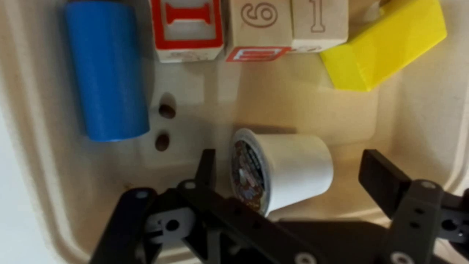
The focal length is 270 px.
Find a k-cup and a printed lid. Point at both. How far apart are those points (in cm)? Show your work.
K-cup: at (293, 168), depth ≈ 13.0 cm
Printed lid: at (249, 172), depth ≈ 13.5 cm
Offset in the image plane ≈ 2.1 cm
Depth offset = 13.5 - 13.0 = 0.5 cm
Total distance = √(offset in the image plane² + depth offset²) = √(2.1² + 0.5²) = 2.2 cm
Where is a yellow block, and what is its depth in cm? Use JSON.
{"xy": [384, 48], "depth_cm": 14.5}
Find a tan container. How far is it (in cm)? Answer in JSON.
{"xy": [432, 121], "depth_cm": 17.8}
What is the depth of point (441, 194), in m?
0.110
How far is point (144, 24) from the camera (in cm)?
14.0
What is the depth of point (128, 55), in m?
0.125
